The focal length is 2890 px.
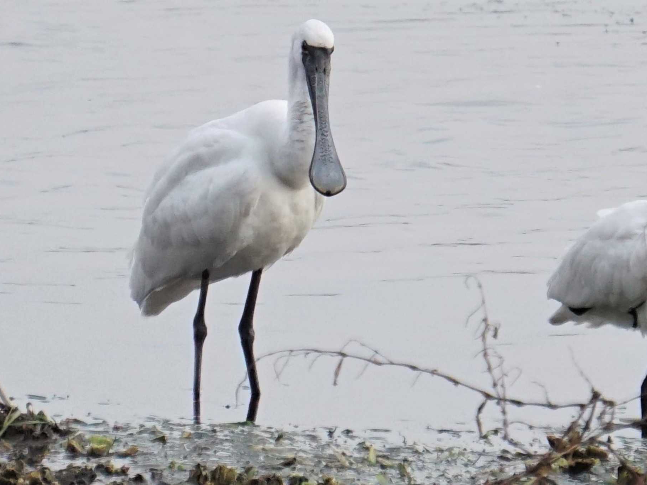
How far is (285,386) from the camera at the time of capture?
1510 cm

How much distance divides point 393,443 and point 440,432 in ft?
2.77

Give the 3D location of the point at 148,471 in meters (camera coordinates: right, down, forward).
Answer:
(-0.65, 0.85, 10.75)

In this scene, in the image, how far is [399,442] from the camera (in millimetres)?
12664

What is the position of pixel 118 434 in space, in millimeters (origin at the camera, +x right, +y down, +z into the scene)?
(-850, 794, 11978)

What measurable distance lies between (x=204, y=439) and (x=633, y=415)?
11.0 feet

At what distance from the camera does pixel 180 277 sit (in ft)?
49.0

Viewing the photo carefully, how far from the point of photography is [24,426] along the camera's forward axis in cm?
1142

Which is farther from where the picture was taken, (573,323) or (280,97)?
(280,97)

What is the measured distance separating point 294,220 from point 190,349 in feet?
8.02

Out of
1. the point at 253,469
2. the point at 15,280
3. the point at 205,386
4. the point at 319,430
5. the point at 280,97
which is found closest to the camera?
the point at 253,469

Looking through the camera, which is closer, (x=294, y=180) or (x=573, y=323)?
(x=294, y=180)

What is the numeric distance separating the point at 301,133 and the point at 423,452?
2261mm

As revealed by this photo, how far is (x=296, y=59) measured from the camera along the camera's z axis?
536 inches

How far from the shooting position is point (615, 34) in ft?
126

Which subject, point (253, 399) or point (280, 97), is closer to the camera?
point (253, 399)

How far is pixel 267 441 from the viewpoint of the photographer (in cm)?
1207

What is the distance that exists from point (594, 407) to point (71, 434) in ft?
9.42

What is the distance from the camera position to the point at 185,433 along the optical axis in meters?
12.0

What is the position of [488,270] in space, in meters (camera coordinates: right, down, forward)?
(1.08, 0.18, 18.92)

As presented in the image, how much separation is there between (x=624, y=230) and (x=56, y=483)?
5.51 metres

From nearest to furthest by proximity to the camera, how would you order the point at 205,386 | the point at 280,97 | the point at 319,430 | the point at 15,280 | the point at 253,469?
1. the point at 253,469
2. the point at 319,430
3. the point at 205,386
4. the point at 15,280
5. the point at 280,97

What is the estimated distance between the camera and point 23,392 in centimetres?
1442
